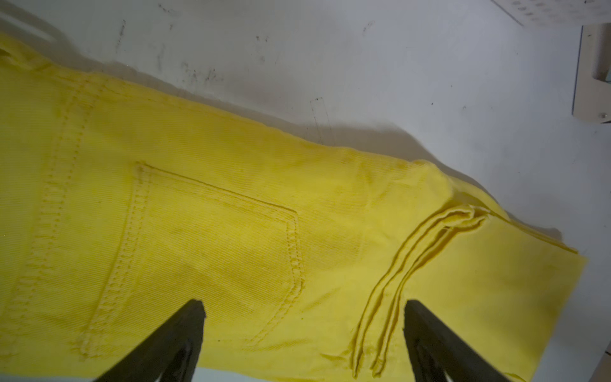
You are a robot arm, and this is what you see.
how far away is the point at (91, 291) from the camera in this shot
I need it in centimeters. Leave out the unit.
14.4
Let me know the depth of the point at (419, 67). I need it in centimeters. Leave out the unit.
20.1
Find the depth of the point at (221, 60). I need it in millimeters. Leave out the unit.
155
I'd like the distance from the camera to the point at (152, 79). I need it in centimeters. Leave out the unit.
14.6
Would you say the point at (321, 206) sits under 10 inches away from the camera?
yes
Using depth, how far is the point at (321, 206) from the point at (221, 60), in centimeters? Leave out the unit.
12.9
